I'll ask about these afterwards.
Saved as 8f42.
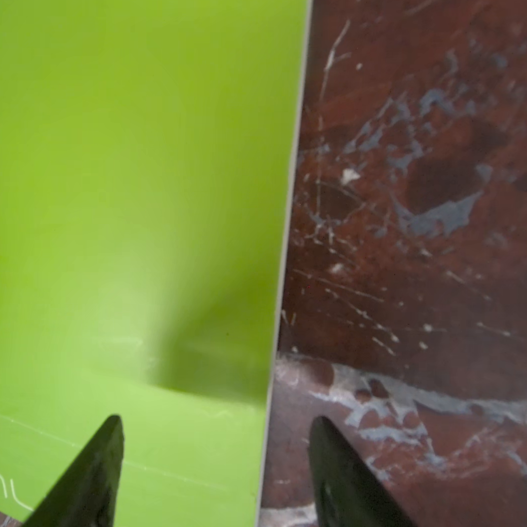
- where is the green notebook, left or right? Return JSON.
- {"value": "left"}
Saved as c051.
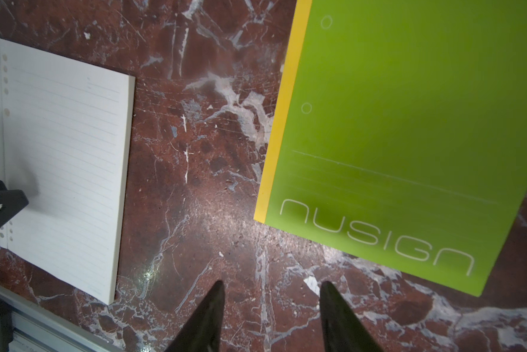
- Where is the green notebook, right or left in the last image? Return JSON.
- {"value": "right"}
